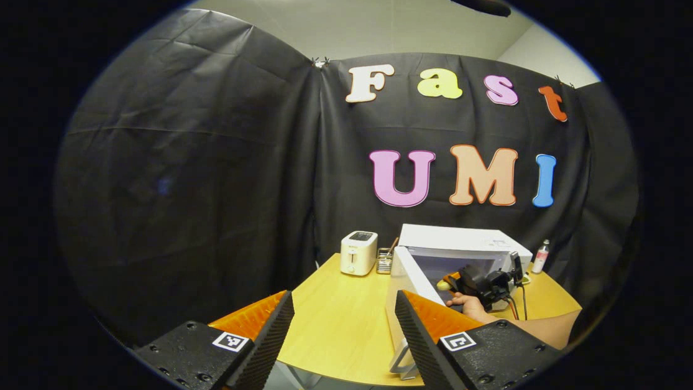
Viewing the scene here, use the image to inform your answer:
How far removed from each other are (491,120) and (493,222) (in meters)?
0.588

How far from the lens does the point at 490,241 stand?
1.621 feet

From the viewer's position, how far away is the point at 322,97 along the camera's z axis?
110.0cm

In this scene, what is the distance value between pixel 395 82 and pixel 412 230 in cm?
91.1

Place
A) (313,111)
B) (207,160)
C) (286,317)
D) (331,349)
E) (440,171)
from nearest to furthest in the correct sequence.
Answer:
(286,317) → (331,349) → (207,160) → (440,171) → (313,111)

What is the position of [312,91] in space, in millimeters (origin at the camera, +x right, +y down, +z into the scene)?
(-206, -719, 1053)

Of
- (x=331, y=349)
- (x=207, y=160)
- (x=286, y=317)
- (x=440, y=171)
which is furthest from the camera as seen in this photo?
(x=440, y=171)

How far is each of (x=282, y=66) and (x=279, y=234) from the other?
3.189 feet

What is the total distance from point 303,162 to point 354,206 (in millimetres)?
378

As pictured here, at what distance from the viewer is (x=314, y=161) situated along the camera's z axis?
1092 millimetres

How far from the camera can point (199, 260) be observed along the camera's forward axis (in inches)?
18.42

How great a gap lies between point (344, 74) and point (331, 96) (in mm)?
200

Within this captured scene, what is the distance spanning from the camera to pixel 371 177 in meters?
1.006

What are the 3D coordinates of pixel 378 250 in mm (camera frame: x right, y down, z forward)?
(148, 285, 864)

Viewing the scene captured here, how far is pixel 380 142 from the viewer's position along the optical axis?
983 mm

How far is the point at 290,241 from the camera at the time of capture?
920 mm

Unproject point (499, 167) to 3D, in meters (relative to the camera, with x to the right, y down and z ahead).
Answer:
(0.742, -0.167, 0.749)

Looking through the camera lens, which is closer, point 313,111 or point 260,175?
point 260,175

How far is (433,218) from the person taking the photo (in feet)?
2.924

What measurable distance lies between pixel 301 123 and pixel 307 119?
0.231 ft

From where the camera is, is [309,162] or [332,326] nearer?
[332,326]

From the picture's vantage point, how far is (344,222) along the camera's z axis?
3.535 feet

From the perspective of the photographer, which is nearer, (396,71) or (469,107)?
(469,107)
